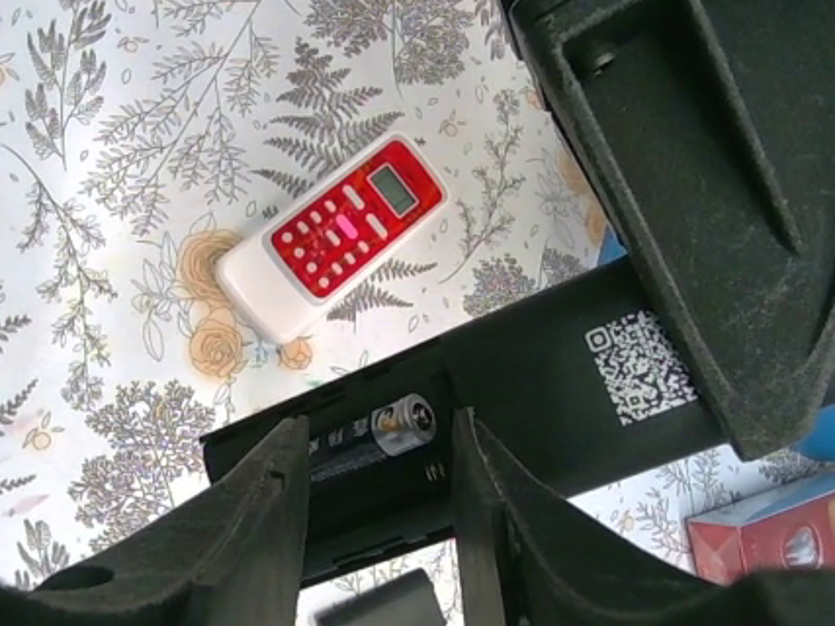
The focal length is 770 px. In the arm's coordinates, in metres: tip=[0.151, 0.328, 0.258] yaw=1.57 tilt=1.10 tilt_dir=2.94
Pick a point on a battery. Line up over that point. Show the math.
Battery: pixel (401, 425)
Spot straight below the gripper: (380, 434)
Error right in the picture ≈ 0.003 m
Error up in the picture ≈ 0.002 m
Picture right, in the arm's axes = (cos(yaw), sin(yaw)) = (cos(1.57), sin(1.57)) = (0.001, 1.000)
Picture up, in the arm's axes = (-sin(yaw), cos(yaw)) = (-1.000, 0.001)
Move = error right × picture right + error up × picture up = 0.003 × (0.001, 1.000) + 0.002 × (-1.000, 0.001) = (-0.002, 0.003) m
Goal = tip + move = (0.151, 0.328) + (-0.002, 0.003) = (0.149, 0.331) m
Length of the move = √((-0.002)² + 0.003²) = 0.004 m
Already lined up (within 0.02 m)? 0.004 < 0.02, so yes
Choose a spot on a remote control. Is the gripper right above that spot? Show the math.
Remote control: pixel (284, 276)
Spot straight below the gripper: (380, 434)
Error right in the picture ≈ 0.030 m, after correcting for the viewing angle (in raw pixels, the point is left of the landing spot)
Error up in the picture ≈ 0.091 m
Picture right, in the arm's axes = (cos(yaw), sin(yaw)) = (cos(1.57), sin(1.57)) = (0.001, 1.000)
Picture up, in the arm's axes = (-sin(yaw), cos(yaw)) = (-1.000, 0.001)
Move = error right × picture right + error up × picture up = 0.030 × (0.001, 1.000) + 0.091 × (-1.000, 0.001) = (-0.091, 0.030) m
Goal = tip + move = (0.151, 0.328) + (-0.091, 0.030) = (0.060, 0.358) m
Length of the move = √((-0.091)² + 0.030²) = 0.096 m
Lined up (within 0.02 m)? 0.096 ≥ 0.02, so no
